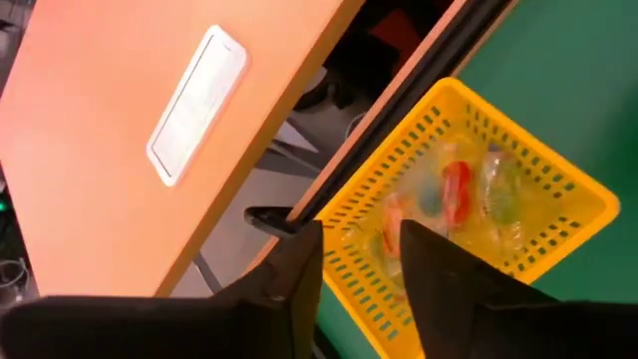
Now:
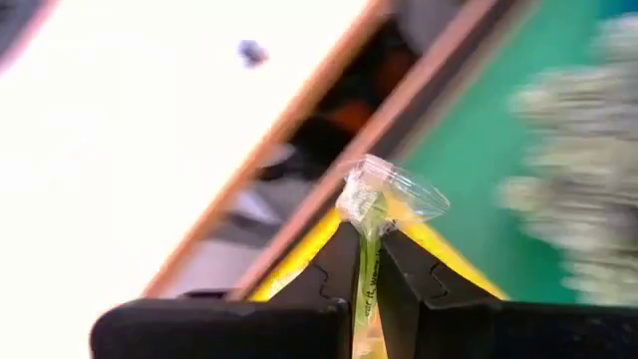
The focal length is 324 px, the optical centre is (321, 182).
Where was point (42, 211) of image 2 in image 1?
[115, 140]
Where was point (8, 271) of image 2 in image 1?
[98, 194]
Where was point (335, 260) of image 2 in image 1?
on the gripper
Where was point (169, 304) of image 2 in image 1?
on the gripper
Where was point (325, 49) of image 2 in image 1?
out of view
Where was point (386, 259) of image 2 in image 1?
on the gripper
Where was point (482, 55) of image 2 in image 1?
out of view
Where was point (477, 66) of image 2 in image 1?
out of view
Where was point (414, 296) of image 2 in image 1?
on the gripper
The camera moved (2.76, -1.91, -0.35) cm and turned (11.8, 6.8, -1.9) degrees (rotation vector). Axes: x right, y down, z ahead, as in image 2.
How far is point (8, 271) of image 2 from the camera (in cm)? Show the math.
Same point in image 1: (98, 194)
Lens distortion: small
Corrected for the turn = (98, 194) rotated by (-11.8, -6.8, 1.9) degrees = (27, 258)
Parallax in x = 27 - 8 = 19 px
Pixels from centre = 27 - 321 = -294 px
Depth = (focal length * move right - pixels from centre * move ahead) / parallax = (324 * 2.76 - (-294) * (-0.35)) / 19 = (894.24 - 102.9) / 19 = 791.34 / 19 = 41.6 cm
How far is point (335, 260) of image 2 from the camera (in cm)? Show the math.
Same point in image 1: it moves with the camera, so can't triangulate
Estimated depth ~ 7.5 cm
